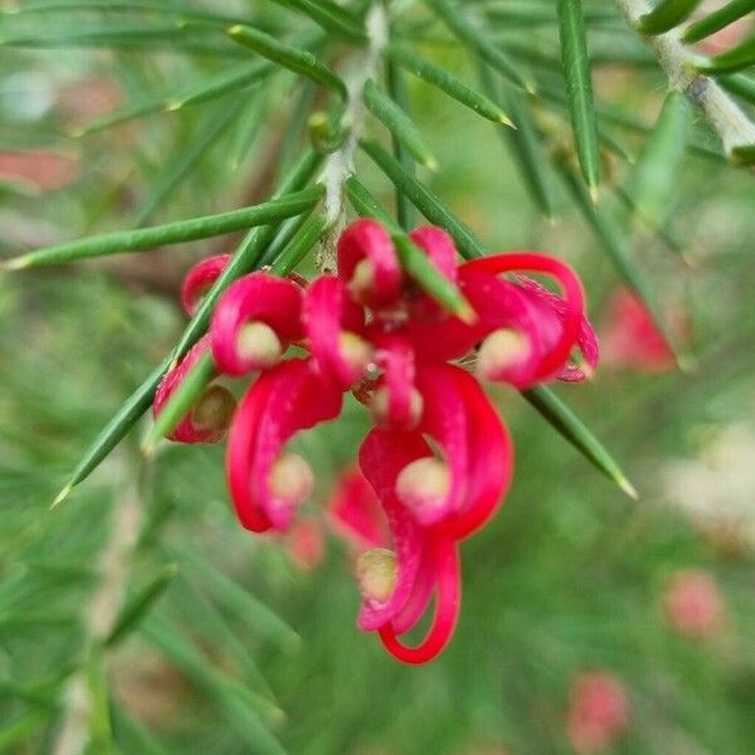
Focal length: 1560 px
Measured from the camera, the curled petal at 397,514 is 7.6cm away.
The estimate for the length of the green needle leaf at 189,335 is 2.2cm.
